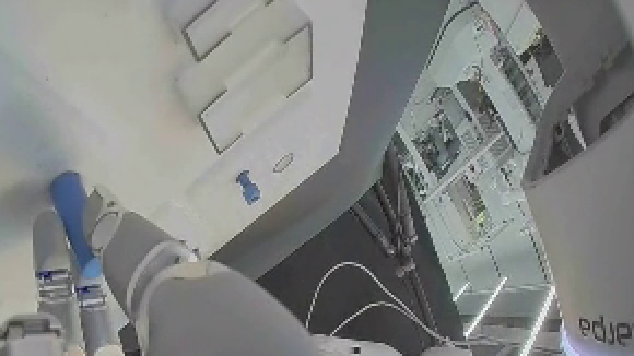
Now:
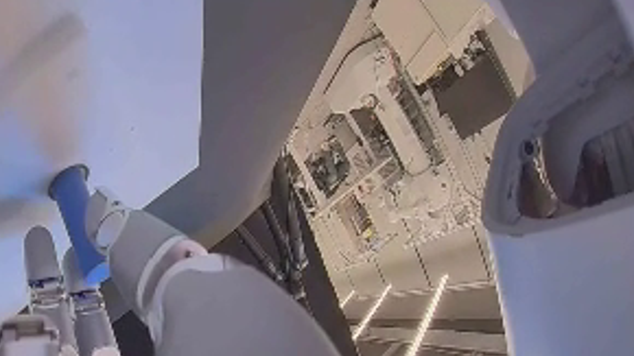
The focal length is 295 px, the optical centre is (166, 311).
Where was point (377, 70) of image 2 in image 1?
[477, 40]
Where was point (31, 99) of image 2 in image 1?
[281, 122]
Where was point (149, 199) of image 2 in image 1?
[306, 177]
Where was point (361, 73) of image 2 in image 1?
[463, 43]
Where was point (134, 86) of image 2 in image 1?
[317, 113]
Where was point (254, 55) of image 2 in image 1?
[373, 86]
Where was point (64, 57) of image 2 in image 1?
[296, 104]
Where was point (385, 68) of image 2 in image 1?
[486, 38]
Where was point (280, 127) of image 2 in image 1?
[389, 123]
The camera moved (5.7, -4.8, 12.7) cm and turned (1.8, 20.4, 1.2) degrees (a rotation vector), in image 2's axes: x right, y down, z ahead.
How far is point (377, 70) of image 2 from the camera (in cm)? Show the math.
In image 1: (477, 40)
Lens distortion: too large to triangulate
Depth ≈ 163.4 cm
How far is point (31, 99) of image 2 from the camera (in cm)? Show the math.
In image 1: (281, 122)
Lens distortion: too large to triangulate
Depth ≈ 8.7 cm
